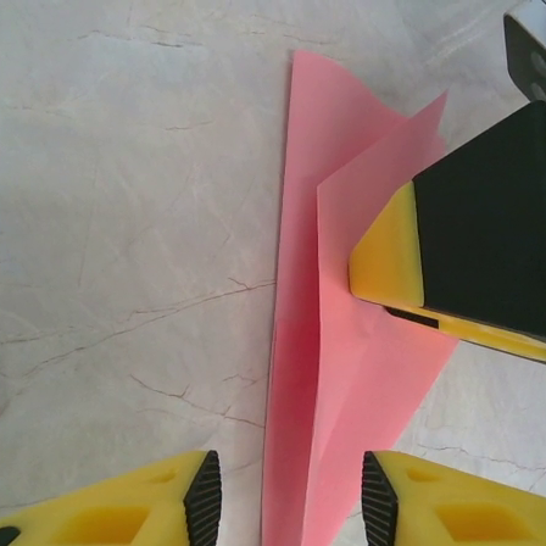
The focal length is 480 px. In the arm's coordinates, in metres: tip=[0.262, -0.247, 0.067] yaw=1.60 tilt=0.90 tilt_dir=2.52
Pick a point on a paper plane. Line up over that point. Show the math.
Paper plane: pixel (324, 366)
Where the gripper would land: (178, 453)
Gap right in the image ~ 0.051 m
Gap up in the image ~ 0.026 m
Image right, in the arm's axes = (cos(yaw), sin(yaw)) = (cos(1.60), sin(1.60)) = (-0.029, 1.000)
Image up, in the arm's axes = (-sin(yaw), cos(yaw)) = (-1.000, -0.029)
Move = gap right * image right + gap up * image up = 0.051 * (-0.029, 1.000) + 0.026 * (-1.000, -0.029) = (-0.027, 0.050) m
Goal = tip + move = (0.262, -0.247) + (-0.027, 0.050) = (0.235, -0.197) m
Distance to move = sqrt((-0.027)**2 + 0.050**2) = 0.057 m
Lined up before the move (within 0.02 m)? 0.057 >= 0.02, so no
